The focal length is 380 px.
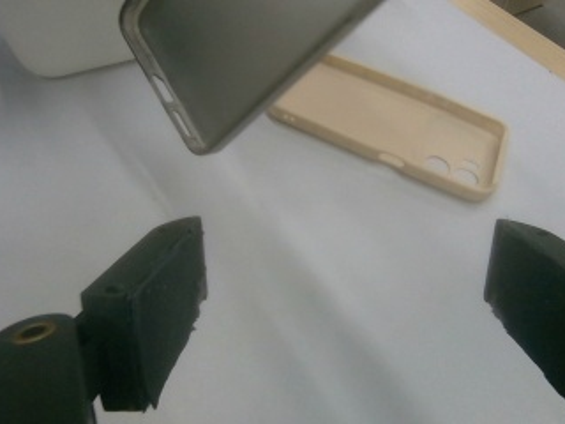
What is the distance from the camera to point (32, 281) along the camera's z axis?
19.3cm

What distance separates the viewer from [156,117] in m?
0.256

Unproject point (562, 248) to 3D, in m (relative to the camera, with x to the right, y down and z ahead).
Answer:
(0.059, 0.008, 0.076)

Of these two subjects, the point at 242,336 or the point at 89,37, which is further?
the point at 89,37

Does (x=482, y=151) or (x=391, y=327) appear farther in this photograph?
(x=482, y=151)

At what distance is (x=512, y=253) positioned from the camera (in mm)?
85

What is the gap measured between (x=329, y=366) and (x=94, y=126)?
0.200 metres

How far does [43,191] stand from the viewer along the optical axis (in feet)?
0.724

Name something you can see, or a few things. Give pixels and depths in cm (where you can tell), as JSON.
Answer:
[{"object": "dark case", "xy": [239, 53]}, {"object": "beige case", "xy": [396, 124], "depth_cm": 26.5}]

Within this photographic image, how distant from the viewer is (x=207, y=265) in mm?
202

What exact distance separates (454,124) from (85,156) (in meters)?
0.245

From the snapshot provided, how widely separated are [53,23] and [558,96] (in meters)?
0.362

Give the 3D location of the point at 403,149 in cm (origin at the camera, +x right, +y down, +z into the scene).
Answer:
(8.2, -4.2, 25.3)

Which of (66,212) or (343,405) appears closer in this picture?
(343,405)

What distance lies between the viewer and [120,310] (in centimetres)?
6.7

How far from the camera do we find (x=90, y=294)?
6.8 cm

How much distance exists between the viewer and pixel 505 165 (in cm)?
24.9

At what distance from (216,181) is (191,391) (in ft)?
0.375
